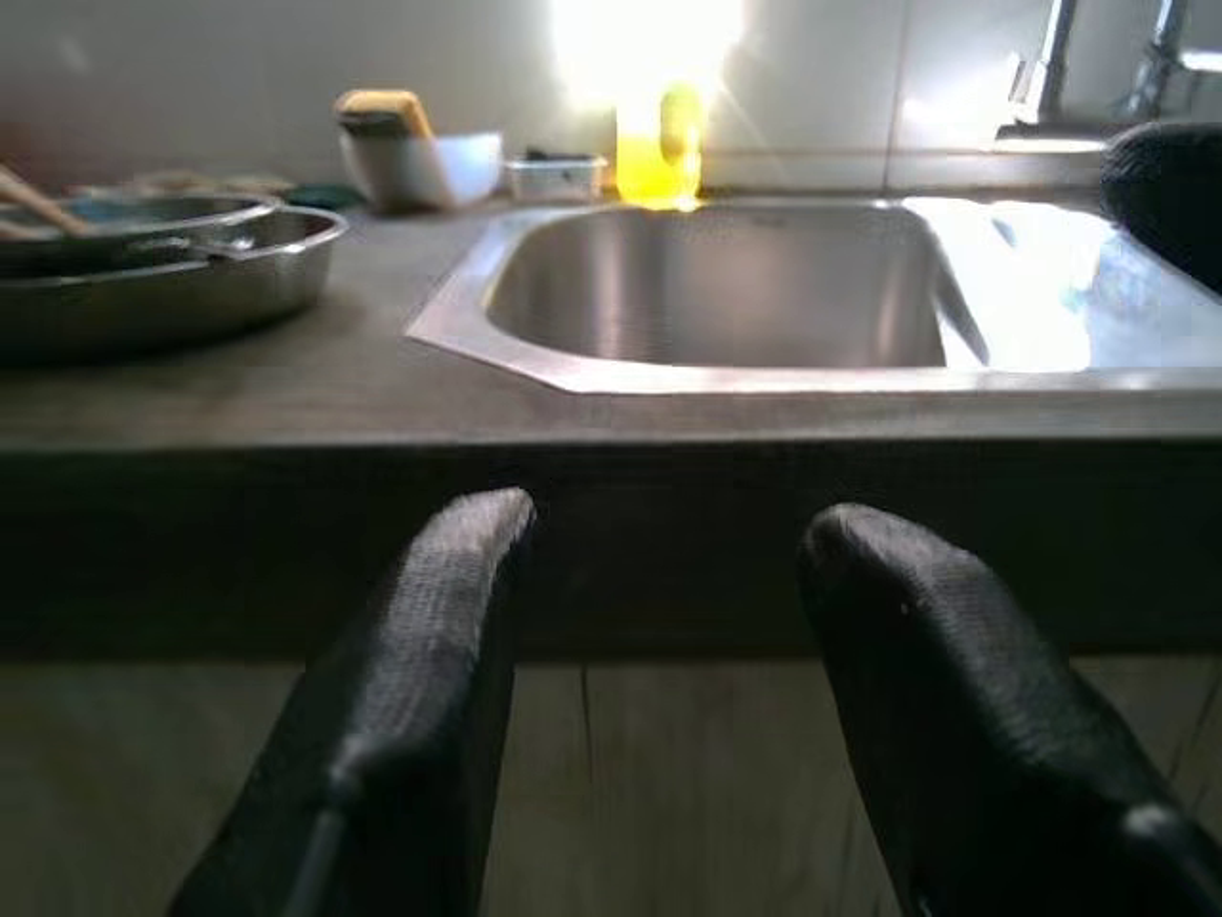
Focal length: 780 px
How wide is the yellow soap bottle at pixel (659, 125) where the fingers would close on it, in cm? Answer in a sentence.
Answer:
To fit around the yellow soap bottle at pixel (659, 125), the fingers should spread 6.9 cm.
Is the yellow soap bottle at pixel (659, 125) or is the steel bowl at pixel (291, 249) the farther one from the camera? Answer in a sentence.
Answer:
For the yellow soap bottle at pixel (659, 125) versus the steel bowl at pixel (291, 249), the deeper object is the yellow soap bottle.
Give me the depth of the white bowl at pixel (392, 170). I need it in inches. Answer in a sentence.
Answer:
The white bowl at pixel (392, 170) sits 23.9 in from the camera.
